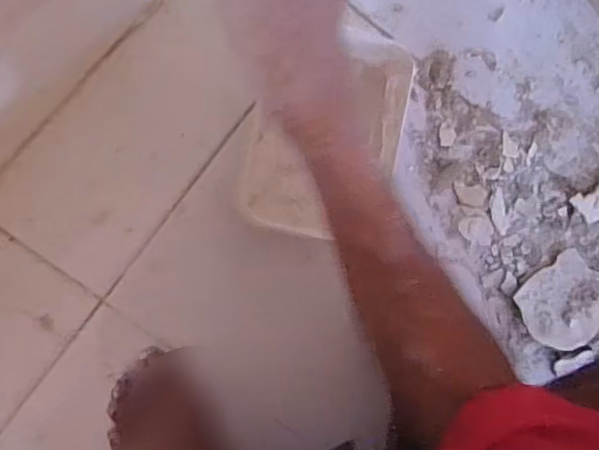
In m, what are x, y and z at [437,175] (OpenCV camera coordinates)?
(0.153, -0.055, 0.647)

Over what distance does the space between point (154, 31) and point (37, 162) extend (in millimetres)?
174

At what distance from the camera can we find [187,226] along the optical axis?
0.61 m

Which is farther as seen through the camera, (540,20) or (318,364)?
(540,20)

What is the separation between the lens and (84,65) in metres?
0.59

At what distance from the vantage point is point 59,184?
599mm

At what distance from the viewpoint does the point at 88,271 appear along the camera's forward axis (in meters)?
0.61

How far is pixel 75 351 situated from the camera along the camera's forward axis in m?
0.61

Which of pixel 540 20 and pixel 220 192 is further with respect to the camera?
pixel 540 20

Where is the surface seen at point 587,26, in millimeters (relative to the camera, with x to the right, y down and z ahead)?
(332, -228, 668)

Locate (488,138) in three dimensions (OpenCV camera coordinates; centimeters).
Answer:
(21.1, -9.7, 65.1)

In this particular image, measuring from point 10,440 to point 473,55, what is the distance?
632mm

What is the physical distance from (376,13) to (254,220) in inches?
10.36

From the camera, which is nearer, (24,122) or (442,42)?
(24,122)

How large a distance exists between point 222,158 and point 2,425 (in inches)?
13.69

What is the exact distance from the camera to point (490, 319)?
0.67 meters

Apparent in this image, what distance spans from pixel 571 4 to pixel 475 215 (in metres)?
0.27

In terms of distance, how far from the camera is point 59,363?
24.05 inches

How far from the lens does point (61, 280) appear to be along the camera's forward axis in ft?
1.99

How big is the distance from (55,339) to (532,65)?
594 mm

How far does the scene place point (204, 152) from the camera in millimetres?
616
